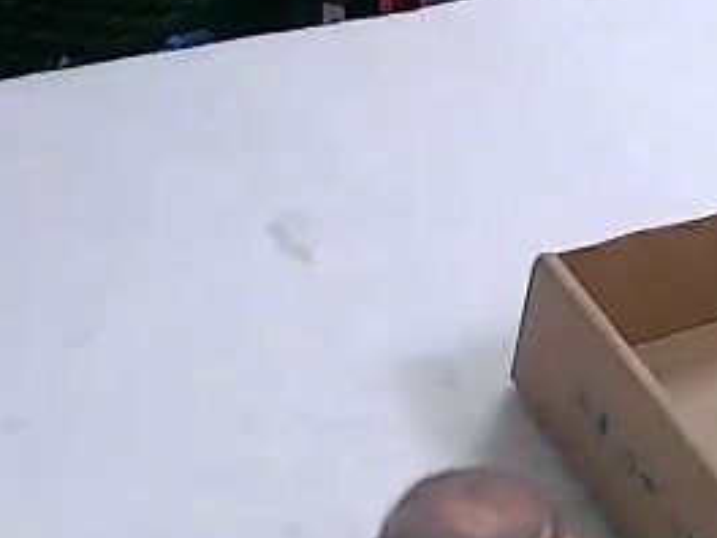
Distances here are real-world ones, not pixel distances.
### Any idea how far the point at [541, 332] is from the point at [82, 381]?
14.0 centimetres

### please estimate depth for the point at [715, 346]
42.1 centimetres

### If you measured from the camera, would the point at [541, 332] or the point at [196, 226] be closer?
the point at [541, 332]

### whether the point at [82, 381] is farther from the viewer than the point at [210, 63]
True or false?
false

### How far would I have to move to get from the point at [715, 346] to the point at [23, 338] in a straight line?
23.1 centimetres

